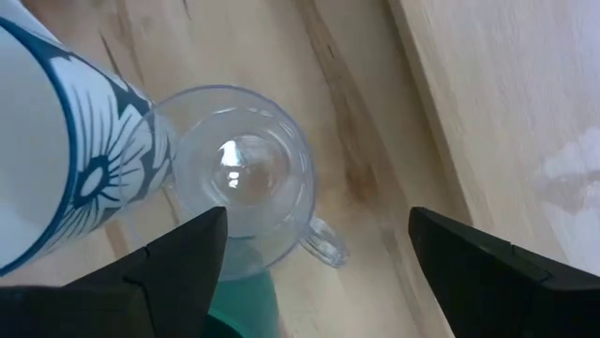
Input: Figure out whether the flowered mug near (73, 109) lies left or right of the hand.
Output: left
